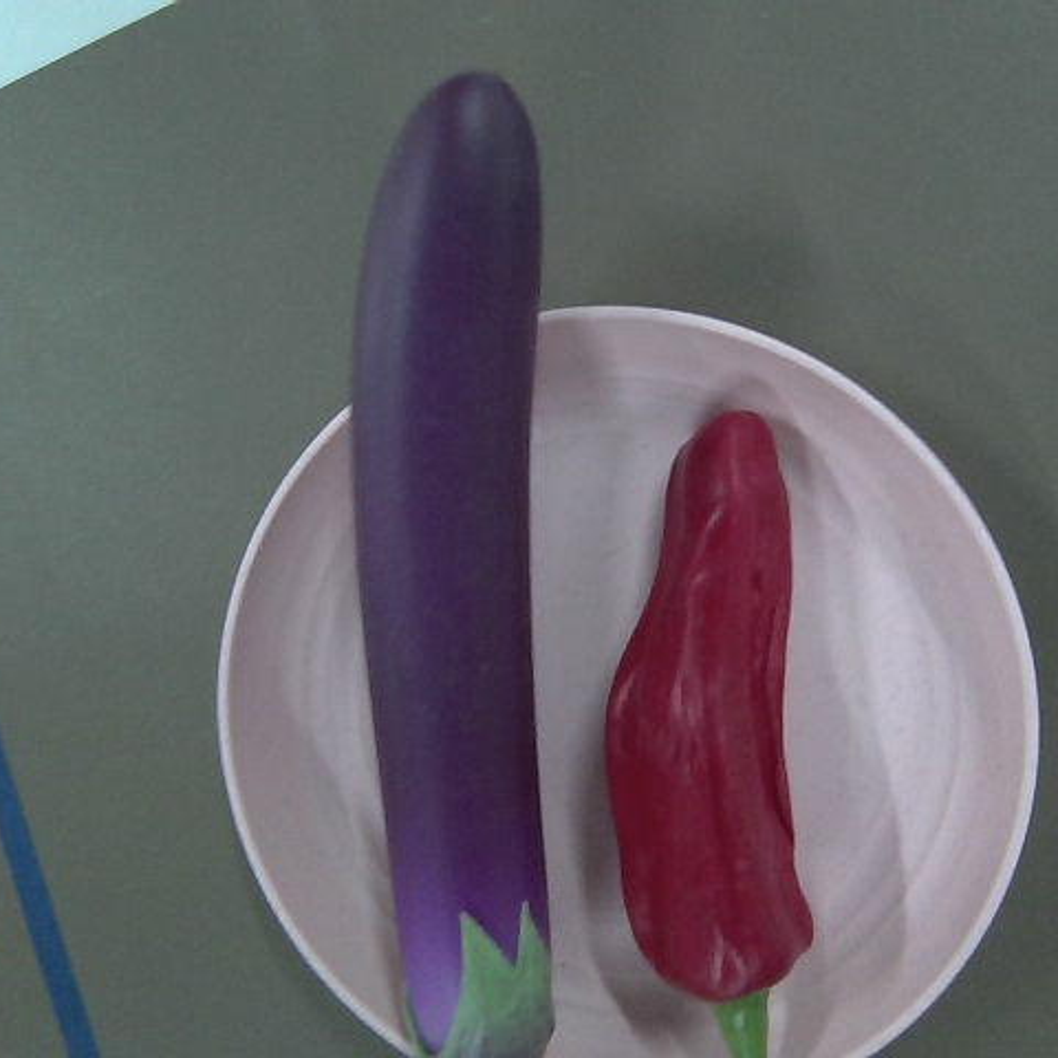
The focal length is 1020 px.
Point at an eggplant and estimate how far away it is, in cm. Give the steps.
Pixel: (450, 276)
Edges: (357, 567), (526, 564)
Size in pixels = √((526 − 357)² + (567 − 564)²) = 169 px
Physical size ≈ 3.7 cm
Distance = focal length × physical size ÷ size in pixels = 1020 × 3.7 ÷ 169 = 22.3 cm
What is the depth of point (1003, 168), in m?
0.260
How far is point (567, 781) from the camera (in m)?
0.269
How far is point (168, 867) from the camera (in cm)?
29.9
